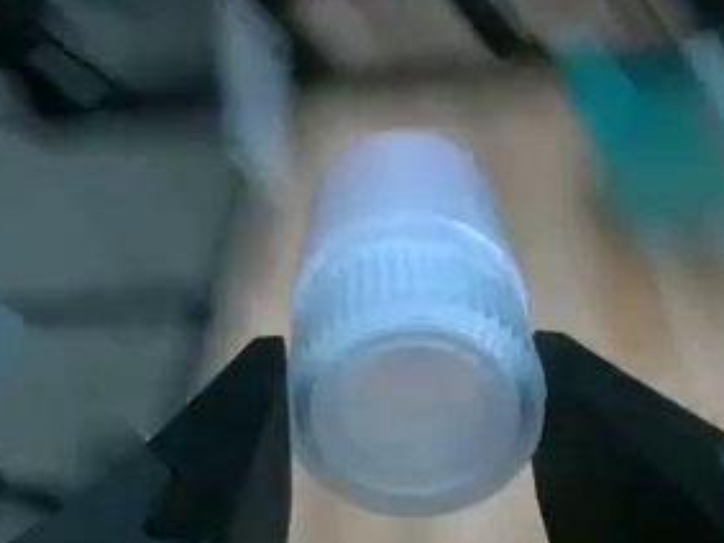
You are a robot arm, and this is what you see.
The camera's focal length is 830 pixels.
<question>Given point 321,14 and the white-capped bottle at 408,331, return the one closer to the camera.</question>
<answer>white-capped bottle at 408,331</answer>
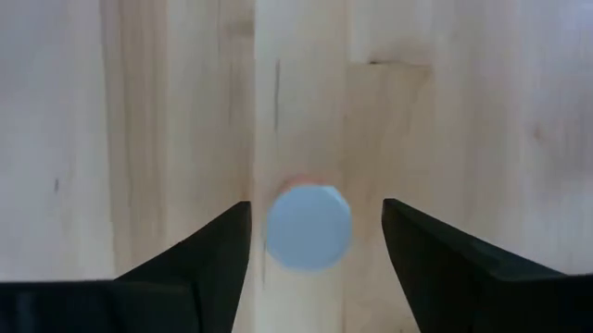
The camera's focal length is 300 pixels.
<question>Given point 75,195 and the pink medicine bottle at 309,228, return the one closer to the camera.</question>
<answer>pink medicine bottle at 309,228</answer>
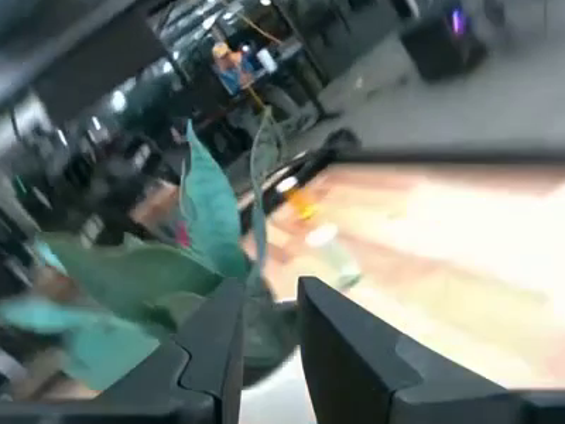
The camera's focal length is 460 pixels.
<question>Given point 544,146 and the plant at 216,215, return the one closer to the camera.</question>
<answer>plant at 216,215</answer>
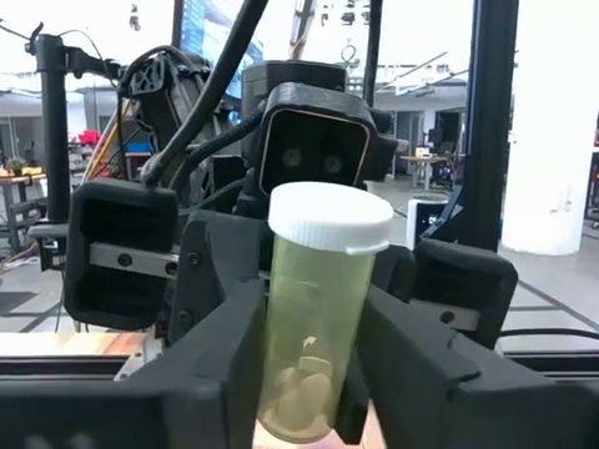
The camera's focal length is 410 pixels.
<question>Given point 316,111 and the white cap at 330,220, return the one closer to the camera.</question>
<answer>white cap at 330,220</answer>
